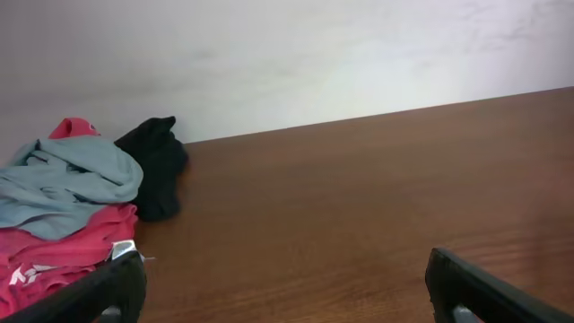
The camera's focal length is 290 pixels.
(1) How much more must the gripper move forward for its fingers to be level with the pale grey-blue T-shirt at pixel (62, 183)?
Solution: 21.0 cm
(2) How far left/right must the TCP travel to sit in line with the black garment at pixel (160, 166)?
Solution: left 19.9 cm
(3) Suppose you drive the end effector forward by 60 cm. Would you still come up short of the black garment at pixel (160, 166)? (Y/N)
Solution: N
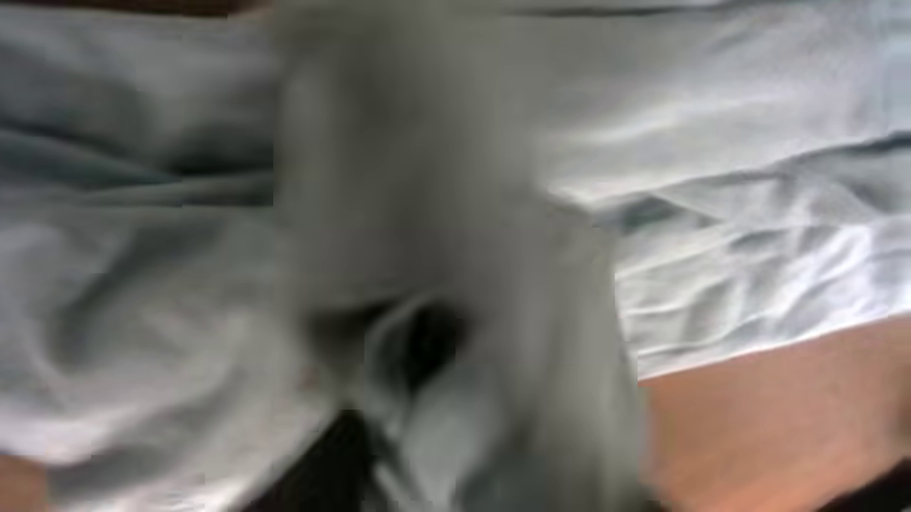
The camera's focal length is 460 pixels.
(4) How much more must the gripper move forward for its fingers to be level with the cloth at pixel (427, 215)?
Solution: 3.1 cm
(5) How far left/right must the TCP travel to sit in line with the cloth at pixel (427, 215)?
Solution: left 0.6 cm
